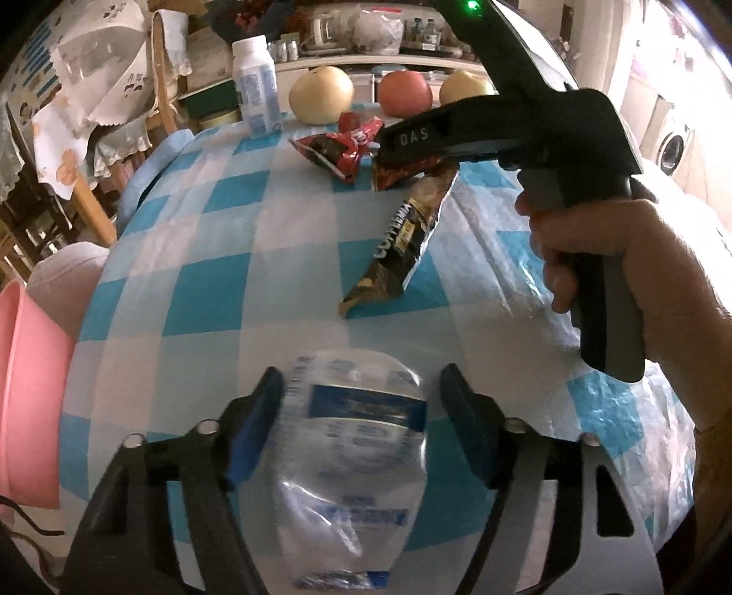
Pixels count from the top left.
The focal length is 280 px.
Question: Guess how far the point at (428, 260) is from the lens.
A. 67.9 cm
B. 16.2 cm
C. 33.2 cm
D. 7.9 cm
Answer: B

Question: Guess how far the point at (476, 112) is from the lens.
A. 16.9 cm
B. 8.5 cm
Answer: B

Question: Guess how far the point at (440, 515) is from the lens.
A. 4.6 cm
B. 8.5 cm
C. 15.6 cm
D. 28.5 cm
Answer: B

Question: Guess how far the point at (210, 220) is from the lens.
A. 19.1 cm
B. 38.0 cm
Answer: A

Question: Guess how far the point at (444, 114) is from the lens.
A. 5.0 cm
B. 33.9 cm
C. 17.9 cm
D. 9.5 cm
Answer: D

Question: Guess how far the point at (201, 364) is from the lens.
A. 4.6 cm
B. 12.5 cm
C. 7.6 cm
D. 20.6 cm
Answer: B

